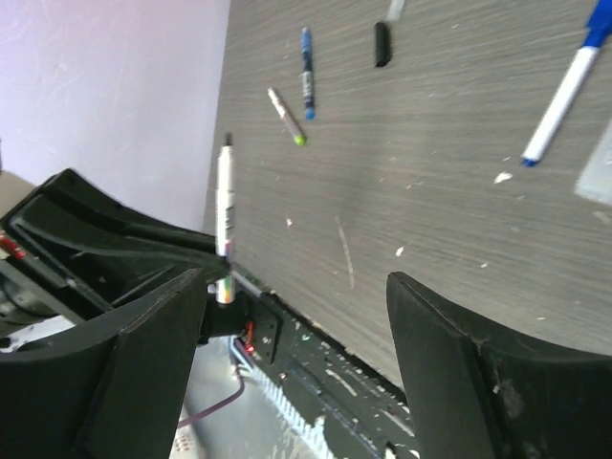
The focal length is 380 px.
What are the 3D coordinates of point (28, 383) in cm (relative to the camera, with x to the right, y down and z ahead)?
(-3.9, 2.1, 5.3)

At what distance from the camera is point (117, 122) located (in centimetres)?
68.7

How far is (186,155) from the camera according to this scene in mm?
766

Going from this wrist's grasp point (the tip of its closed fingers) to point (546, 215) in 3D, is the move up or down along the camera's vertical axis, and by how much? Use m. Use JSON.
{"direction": "up", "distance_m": 0.029}

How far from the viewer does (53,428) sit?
6.1cm

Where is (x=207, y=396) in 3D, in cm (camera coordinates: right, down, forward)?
(-17.9, 30.9, 71.1)

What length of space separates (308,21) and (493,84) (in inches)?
11.38

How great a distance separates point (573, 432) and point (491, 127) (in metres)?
0.259

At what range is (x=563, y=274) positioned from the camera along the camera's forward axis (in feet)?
0.743

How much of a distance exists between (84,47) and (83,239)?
0.577m

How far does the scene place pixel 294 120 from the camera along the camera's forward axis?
486 mm

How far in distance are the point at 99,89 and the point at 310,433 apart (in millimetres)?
651

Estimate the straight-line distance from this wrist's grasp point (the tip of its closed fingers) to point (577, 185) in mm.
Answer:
178

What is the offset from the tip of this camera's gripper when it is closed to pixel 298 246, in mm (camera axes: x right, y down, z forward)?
(0, -2, 320)

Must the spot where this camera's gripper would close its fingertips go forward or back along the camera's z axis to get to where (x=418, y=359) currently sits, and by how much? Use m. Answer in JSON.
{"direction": "back", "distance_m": 0.040}

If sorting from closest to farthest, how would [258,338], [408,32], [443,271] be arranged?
[443,271]
[408,32]
[258,338]

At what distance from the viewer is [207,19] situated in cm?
71.7

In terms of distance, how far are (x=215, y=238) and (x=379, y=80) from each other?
229mm

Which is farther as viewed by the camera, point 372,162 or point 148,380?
point 372,162

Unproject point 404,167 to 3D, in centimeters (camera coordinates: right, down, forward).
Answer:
(9.2, -5.9, 33.3)

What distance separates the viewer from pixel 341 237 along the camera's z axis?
0.401m

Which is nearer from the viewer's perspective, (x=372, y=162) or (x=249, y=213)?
(x=372, y=162)

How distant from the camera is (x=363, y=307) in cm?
36.9

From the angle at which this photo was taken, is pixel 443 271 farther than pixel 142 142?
No

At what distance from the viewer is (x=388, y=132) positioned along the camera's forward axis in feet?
1.149

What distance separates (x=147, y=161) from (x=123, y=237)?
55.3cm

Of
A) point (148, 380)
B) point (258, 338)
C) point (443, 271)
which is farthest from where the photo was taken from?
point (258, 338)
